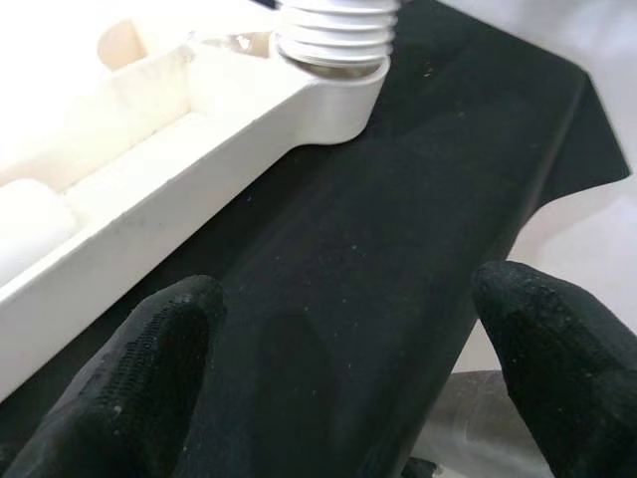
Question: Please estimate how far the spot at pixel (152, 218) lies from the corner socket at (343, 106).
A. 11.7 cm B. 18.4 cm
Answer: A

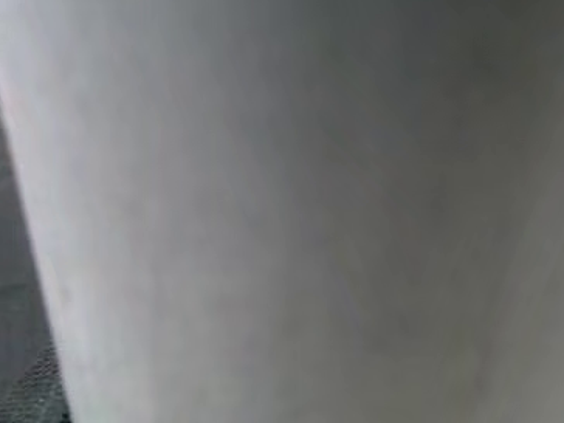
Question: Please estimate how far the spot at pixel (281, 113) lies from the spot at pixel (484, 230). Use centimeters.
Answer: 1.7 cm

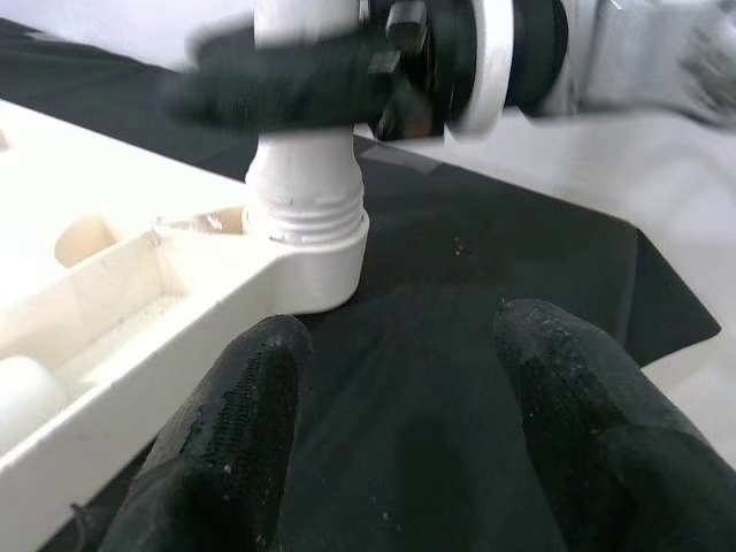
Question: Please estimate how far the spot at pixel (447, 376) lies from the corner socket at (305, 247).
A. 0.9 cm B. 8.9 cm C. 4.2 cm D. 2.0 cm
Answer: B

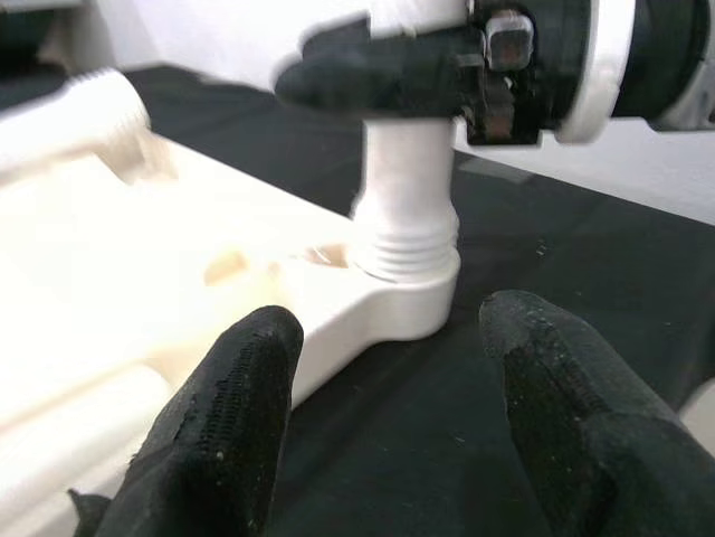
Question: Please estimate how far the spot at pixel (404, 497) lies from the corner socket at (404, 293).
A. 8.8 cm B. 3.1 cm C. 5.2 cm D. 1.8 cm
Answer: A

